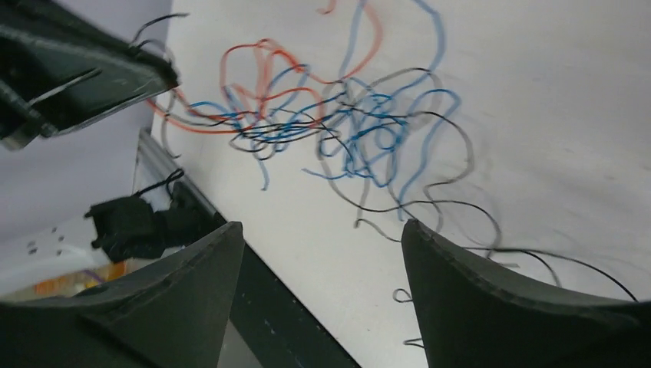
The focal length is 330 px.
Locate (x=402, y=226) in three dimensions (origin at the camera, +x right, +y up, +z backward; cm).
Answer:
(7.3, -3.9, -29.6)

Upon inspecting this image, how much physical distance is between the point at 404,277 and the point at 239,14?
39.2 centimetres

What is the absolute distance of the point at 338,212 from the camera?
344 millimetres

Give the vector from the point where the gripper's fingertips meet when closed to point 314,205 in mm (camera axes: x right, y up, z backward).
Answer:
(-7, -6, -217)

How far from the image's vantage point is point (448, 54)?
0.262m

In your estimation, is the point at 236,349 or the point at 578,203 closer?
the point at 578,203

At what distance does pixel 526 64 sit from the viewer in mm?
226

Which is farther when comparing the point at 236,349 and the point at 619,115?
the point at 236,349

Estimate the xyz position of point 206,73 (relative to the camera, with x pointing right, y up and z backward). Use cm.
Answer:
(-17.6, 17.0, -51.1)

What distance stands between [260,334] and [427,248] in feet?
1.326

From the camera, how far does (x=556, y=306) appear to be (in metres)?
0.052

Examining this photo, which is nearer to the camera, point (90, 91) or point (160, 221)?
point (90, 91)

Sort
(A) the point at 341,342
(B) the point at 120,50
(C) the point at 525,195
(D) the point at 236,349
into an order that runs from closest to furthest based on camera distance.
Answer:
(B) the point at 120,50, (C) the point at 525,195, (A) the point at 341,342, (D) the point at 236,349

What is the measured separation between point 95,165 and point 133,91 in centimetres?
65.2

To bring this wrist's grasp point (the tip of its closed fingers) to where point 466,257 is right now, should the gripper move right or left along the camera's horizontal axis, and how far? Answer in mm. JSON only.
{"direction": "right", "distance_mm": 44}

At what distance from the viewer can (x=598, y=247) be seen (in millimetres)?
205

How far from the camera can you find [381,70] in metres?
0.303

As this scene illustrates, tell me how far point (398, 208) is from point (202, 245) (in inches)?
8.59

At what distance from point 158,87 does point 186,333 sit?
148 millimetres

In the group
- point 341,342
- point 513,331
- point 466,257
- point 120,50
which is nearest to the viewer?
point 513,331

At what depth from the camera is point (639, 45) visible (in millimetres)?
188

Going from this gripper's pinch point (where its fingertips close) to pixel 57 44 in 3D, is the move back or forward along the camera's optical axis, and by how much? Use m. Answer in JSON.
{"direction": "forward", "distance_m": 0.020}

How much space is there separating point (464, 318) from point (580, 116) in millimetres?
195

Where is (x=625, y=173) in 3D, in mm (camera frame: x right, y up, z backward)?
(183, 6, -195)

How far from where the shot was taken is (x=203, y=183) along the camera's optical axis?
53.9 centimetres

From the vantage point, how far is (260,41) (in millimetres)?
415

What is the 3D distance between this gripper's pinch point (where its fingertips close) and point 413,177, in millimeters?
162
